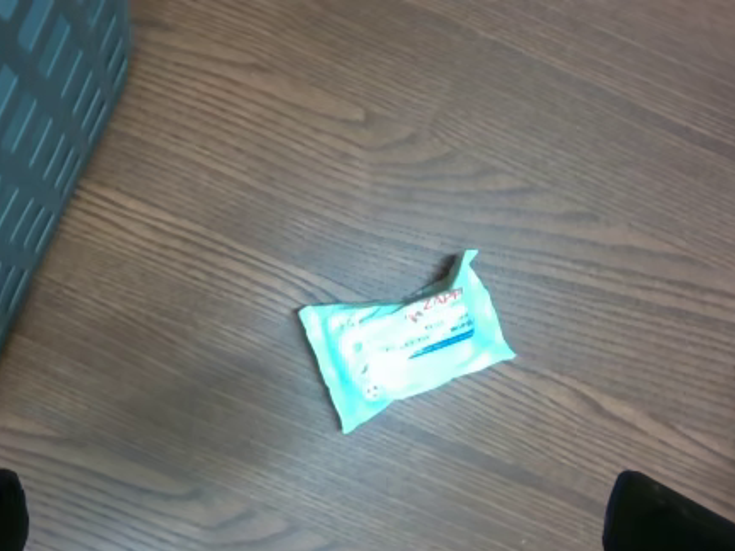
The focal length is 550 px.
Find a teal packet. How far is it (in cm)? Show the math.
Position in the image: (407, 337)
Edge pixels: (319, 372), (493, 309)
Size in pixels = sqrt((493 - 319)^2 + (372 - 309)^2) = 185 px
Actual size ≈ 12.5 cm
Distance = focal length * actual size / size in pixels = 550 * 12.5 / 185 = 37.2 cm
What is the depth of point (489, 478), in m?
0.383
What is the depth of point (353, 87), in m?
0.387
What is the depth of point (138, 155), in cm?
37.1
